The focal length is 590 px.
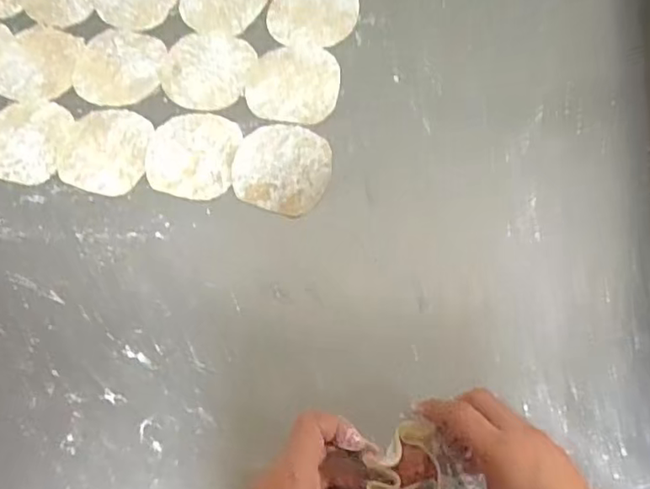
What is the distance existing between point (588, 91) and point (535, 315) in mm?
202

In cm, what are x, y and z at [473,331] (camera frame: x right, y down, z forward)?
(10.8, 6.4, 43.0)

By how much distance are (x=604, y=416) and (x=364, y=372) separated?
0.548 ft

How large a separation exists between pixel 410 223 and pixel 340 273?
0.226 feet

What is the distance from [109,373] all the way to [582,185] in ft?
1.274

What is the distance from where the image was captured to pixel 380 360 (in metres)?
0.424

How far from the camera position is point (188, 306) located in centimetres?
44.6

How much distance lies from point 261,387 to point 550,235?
0.245 m

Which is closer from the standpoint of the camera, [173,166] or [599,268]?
[599,268]

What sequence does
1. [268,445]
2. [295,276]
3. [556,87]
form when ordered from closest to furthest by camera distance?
[268,445] < [295,276] < [556,87]

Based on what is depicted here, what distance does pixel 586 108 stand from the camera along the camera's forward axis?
48.8 centimetres

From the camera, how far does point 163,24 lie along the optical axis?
54.4 centimetres

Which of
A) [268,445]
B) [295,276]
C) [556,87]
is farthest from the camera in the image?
[556,87]

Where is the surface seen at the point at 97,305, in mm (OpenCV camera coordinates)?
(-174, 47, 452)

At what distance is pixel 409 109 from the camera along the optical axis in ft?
1.637

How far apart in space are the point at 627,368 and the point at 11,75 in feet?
1.835

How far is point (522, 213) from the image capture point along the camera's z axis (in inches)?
18.13

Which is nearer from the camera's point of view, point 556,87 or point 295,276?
point 295,276

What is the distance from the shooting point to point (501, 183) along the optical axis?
471 mm

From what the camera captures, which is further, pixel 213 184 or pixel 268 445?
pixel 213 184

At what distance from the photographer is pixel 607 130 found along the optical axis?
0.481m

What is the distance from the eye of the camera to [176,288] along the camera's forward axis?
1.484 ft

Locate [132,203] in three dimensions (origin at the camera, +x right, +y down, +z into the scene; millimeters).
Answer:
(-157, -33, 481)
